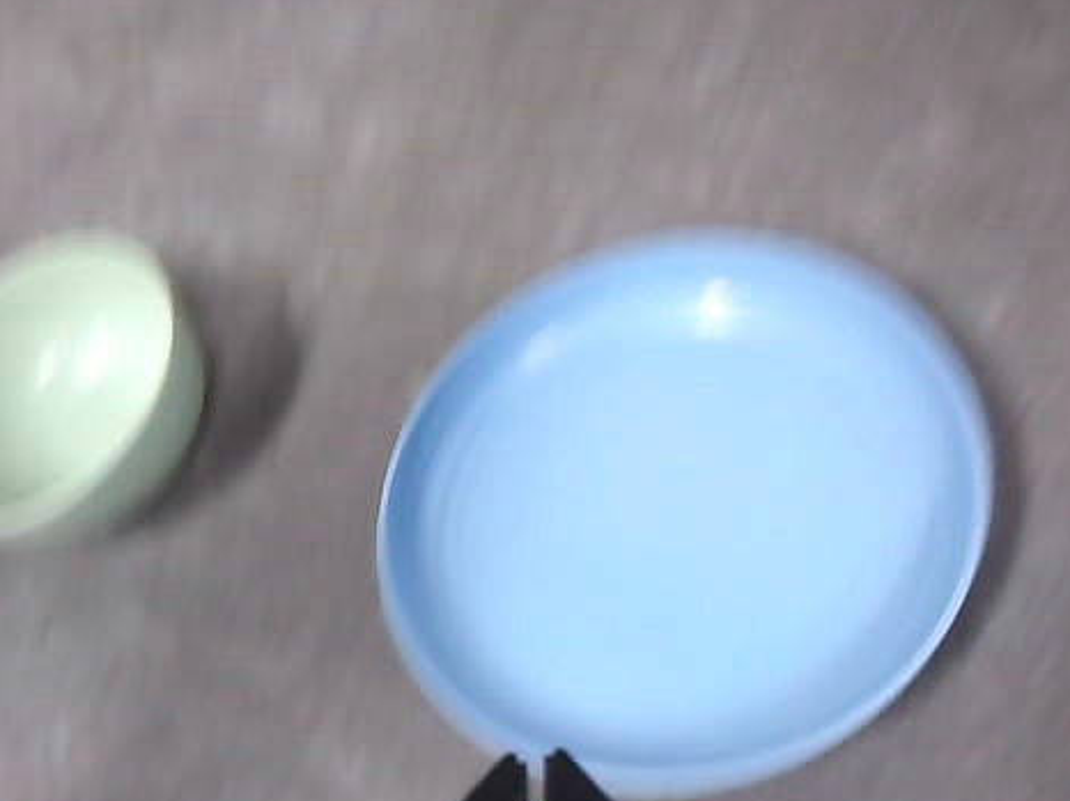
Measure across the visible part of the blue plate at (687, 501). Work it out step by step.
Physical size: about 20.0 cm
Edges: (411, 415), (961, 602)
Apparent size = sqrt((961 - 411)^2 + (602 - 415)^2) = 581 px
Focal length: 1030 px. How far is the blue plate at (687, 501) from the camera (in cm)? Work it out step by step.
Depth = focal length * physical size / apparent size = 1030 * 20.0 / 581 = 35.5 cm
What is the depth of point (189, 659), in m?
0.405
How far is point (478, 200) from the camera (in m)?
0.451
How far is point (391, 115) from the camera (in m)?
0.490
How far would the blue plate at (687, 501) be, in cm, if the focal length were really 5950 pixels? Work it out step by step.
Depth = focal length * physical size / apparent size = 5950 * 20.0 / 581 = 204.8 cm
